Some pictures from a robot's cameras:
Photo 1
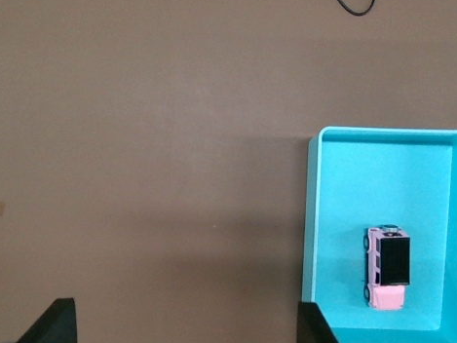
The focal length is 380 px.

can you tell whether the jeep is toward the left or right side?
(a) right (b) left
(a) right
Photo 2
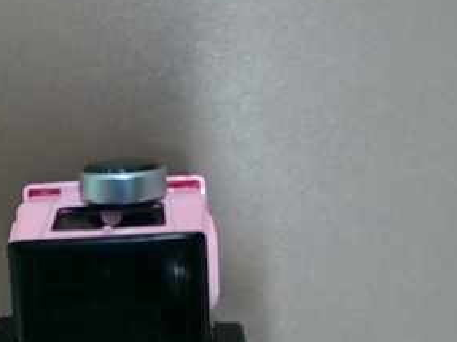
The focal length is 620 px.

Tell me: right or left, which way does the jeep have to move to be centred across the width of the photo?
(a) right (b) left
(a) right
